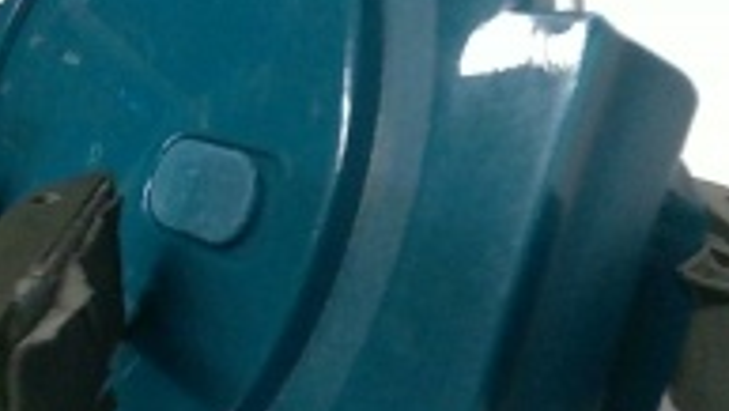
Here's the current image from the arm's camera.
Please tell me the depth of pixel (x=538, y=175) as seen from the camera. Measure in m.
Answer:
That's 0.062 m.
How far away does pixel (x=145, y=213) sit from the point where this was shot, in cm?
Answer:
Looks like 9.4 cm.
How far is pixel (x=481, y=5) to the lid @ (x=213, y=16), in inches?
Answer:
The distance is about 1.5 in.
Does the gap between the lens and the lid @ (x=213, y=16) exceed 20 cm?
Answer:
No
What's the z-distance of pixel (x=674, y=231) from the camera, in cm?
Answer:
Depth: 8.0 cm.
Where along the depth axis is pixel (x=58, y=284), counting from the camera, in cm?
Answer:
Its depth is about 7.2 cm.
